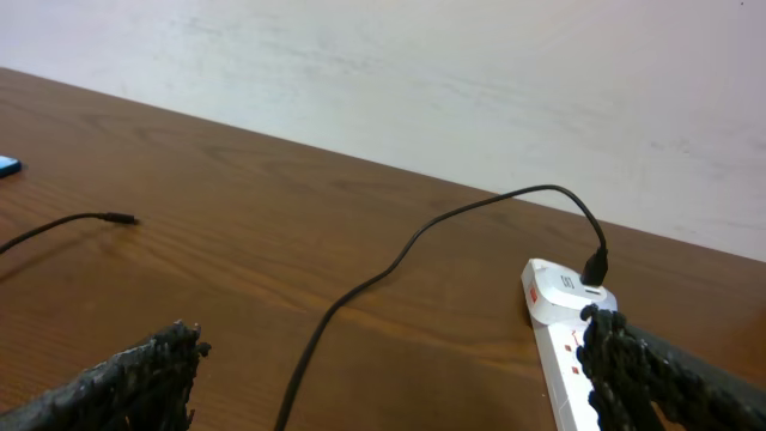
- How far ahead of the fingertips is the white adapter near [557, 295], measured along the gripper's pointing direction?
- 198 millimetres in the pointing direction.
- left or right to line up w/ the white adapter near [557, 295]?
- That's right.
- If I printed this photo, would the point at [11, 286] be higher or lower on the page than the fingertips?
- In the photo, the point at [11, 286] appears higher than the fingertips.
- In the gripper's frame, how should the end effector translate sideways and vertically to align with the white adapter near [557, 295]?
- It's 149 millimetres right and 127 millimetres down in the gripper's frame.
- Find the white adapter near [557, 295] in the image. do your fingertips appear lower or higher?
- In the image, the fingertips appear lower than the white adapter near [557, 295].
